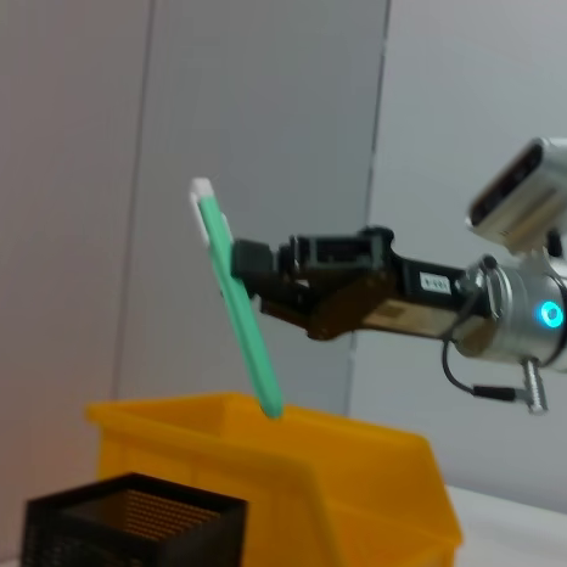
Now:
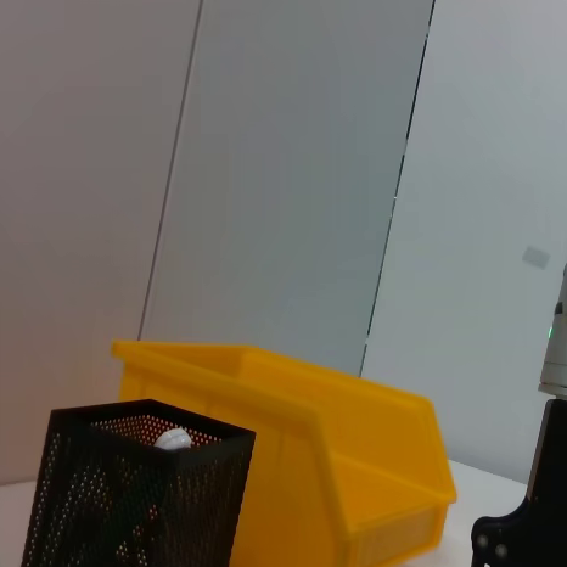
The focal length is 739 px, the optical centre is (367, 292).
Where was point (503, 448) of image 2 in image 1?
[499, 469]
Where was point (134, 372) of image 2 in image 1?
[113, 438]
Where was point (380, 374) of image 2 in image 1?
[368, 402]
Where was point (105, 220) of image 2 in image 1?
[71, 277]
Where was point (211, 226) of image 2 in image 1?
[182, 272]
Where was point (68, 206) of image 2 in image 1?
[31, 266]
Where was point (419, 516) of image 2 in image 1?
[426, 564]
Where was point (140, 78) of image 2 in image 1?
[97, 127]
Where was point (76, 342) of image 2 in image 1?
[49, 408]
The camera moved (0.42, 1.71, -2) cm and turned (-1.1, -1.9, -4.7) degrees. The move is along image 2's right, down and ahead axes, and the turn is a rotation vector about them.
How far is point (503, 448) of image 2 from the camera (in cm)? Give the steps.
Match in image 1: (499, 469)
Lens distortion: small
With the camera's turn undone = (499, 469) rotated by (1.1, 1.9, 4.7) degrees = (509, 466)
Disparity in y = 466 - 448 = 18 px
Pixels from centre = 466 - 292 = 174 px
Depth = (focal length × move down - pixels from centre × move ahead) / disparity = (739 × 1.71 - 174 × (-2)) / 18 = (1263.69 - (-348)) / 18 = 1611.69 / 18 = 89.5 cm
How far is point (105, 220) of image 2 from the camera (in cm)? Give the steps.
Match in image 1: (71, 277)
Lens distortion: small
With the camera's turn undone = (71, 277) rotated by (1.1, 1.9, 4.7) degrees = (102, 240)
Disparity in y = 240 - 220 = 20 px
Pixels from centre = 240 - 292 = -52 px
Depth = (focal length × move down - pixels from centre × move ahead) / disparity = (739 × 1.71 - (-52) × (-2)) / 20 = (1263.69 - 104) / 20 = 1159.69 / 20 = 58.0 cm
